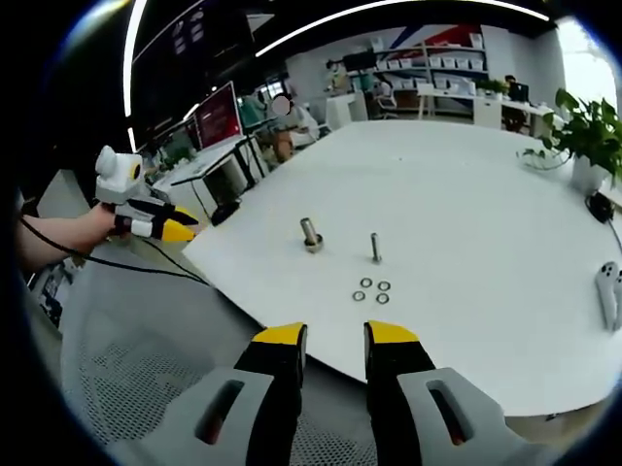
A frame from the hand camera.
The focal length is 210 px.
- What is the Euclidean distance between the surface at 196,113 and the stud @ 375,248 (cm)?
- 107.0 centimetres
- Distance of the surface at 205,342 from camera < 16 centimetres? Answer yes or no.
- No
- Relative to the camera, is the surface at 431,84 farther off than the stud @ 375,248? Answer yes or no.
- Yes
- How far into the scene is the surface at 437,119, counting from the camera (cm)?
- 333.9 centimetres
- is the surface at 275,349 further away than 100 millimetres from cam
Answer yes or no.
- No
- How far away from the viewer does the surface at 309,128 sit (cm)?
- 222.4 centimetres
